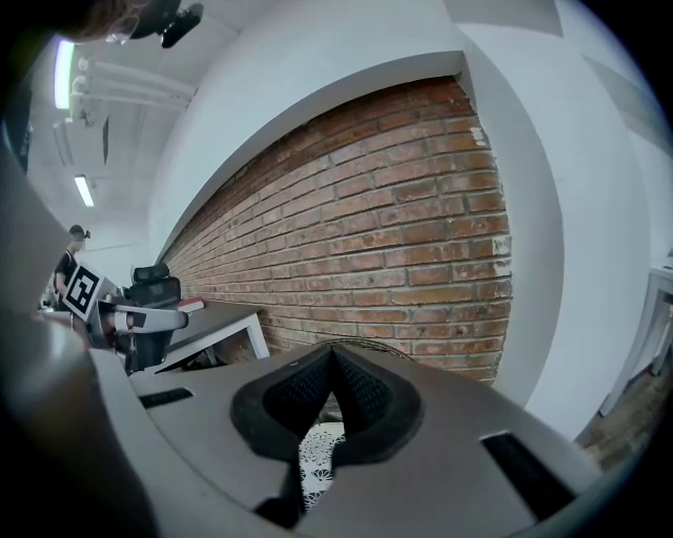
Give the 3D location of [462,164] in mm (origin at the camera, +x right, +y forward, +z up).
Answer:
(338, 314, 279)

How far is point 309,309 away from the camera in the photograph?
61.6 centimetres

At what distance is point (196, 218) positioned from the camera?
1.04m

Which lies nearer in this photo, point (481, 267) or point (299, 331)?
point (481, 267)

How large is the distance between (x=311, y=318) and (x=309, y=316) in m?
0.01

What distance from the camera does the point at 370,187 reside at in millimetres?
439

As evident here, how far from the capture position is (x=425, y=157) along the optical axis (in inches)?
13.93

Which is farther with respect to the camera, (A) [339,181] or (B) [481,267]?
(A) [339,181]

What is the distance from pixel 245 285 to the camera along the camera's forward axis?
799 mm

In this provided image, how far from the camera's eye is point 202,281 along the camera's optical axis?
3.686 feet

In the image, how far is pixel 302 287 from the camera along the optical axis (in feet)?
2.01

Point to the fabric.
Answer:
(314,451)

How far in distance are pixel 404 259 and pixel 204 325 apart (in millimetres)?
798

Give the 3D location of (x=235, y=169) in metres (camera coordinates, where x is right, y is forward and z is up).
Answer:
(-0.483, 0.620, 0.476)

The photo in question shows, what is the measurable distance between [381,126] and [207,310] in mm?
1164

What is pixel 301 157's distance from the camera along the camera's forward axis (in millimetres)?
522

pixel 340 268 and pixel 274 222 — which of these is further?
pixel 274 222

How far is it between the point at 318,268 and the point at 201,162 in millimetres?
919
